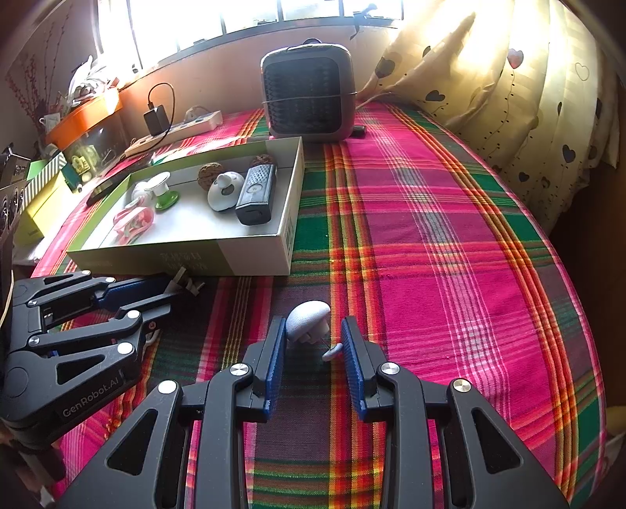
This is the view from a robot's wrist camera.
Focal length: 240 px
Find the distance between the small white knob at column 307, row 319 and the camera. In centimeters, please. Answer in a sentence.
Seen from the camera, the small white knob at column 307, row 319 lies at a depth of 10.8 centimeters.

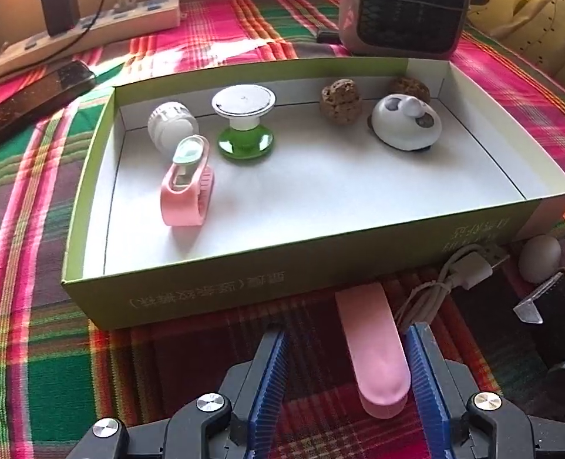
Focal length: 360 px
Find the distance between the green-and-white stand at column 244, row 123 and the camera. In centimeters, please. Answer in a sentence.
Seen from the camera, the green-and-white stand at column 244, row 123 lies at a depth of 18.6 centimeters.

